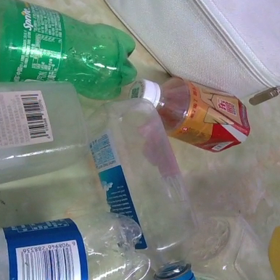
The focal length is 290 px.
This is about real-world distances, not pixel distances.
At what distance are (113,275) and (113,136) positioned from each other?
91mm

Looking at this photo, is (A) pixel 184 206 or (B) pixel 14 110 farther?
(A) pixel 184 206

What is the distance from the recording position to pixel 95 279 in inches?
6.35

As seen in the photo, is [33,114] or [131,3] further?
[131,3]

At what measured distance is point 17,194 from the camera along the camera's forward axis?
7.89 inches

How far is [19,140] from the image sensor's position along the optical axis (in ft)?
0.505

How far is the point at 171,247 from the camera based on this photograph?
0.208 meters

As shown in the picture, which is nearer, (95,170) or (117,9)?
(95,170)

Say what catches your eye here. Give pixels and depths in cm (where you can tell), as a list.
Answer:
- blue-labelled clear bottle (58, 268)
- green Sprite bottle (30, 46): 17.5 cm

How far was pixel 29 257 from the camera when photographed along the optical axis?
0.145 metres

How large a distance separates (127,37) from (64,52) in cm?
6.5

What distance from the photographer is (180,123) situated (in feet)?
0.866

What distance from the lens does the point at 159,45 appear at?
32.0 cm

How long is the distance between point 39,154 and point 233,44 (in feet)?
0.717

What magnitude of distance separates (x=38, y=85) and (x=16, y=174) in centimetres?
5.6

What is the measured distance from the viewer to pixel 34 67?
0.182 metres

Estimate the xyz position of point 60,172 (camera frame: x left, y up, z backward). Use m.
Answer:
(0.064, -0.026, -0.225)

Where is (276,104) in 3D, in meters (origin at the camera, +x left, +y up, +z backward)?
(-0.233, 0.062, -0.496)
